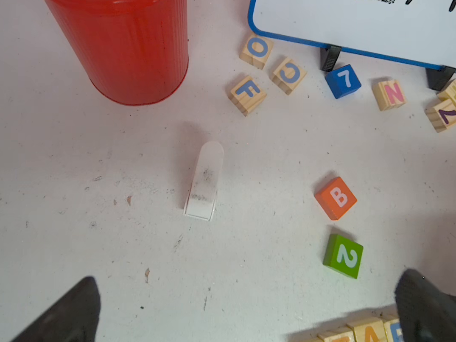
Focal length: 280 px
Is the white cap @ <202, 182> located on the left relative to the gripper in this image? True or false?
True
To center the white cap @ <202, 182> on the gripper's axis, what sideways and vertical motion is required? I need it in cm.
Left: 2.8 centimetres, down: 5.9 centimetres
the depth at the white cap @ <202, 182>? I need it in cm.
Approx. 24.6 centimetres
